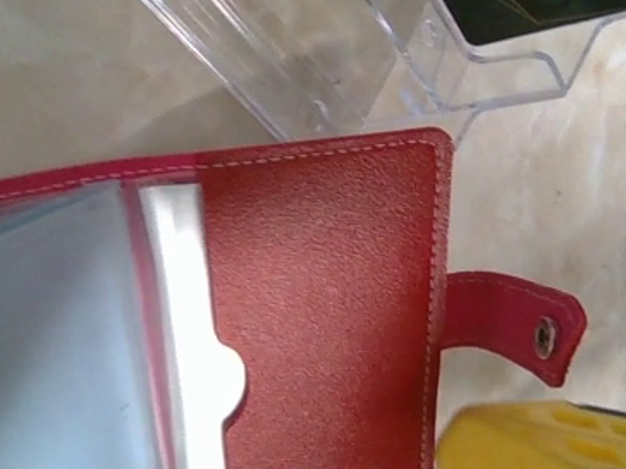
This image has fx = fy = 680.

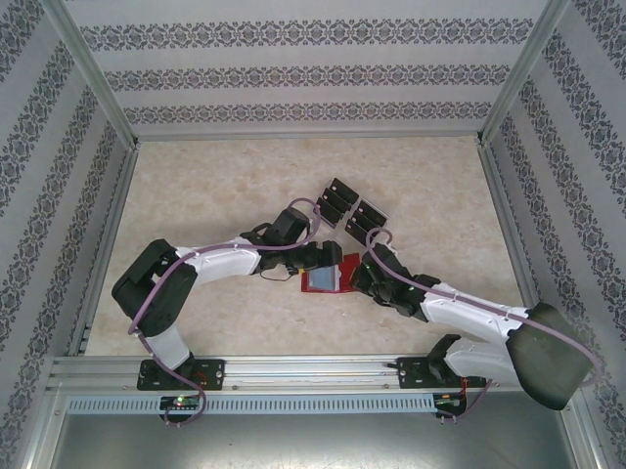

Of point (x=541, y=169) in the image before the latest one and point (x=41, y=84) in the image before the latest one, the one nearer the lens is point (x=41, y=84) in the image before the latest one.
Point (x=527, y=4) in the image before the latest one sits 15.9 centimeters from the camera.
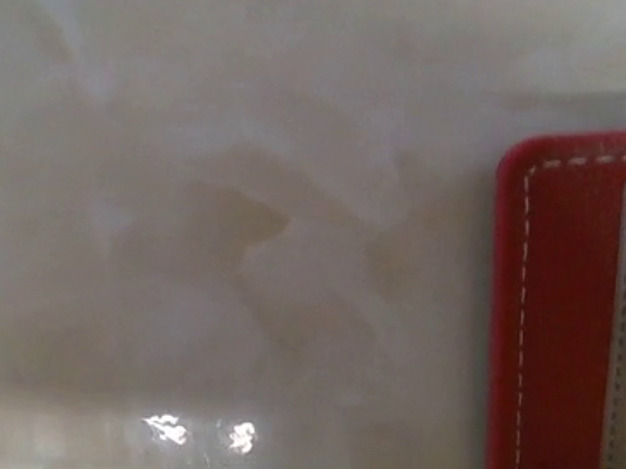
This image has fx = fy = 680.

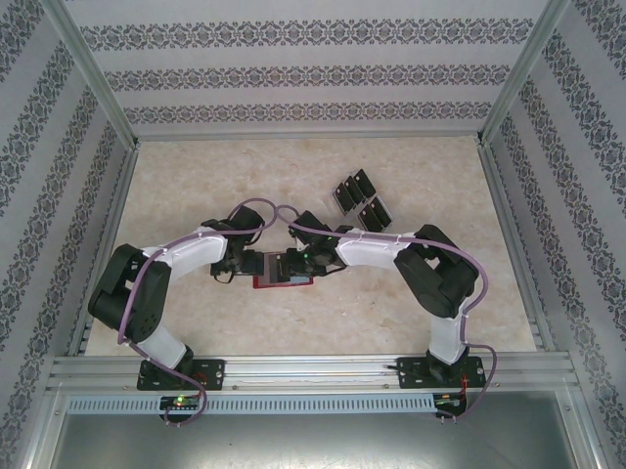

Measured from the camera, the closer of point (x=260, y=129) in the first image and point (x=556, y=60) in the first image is point (x=260, y=129) in the first image.
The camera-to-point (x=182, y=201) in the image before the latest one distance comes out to 9.1 centimeters.
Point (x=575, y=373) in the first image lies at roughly 31.8 centimeters from the camera.
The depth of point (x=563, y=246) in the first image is 29.0 centimeters.
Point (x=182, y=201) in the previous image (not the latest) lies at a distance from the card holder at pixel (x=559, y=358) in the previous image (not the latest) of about 5.5 centimeters.
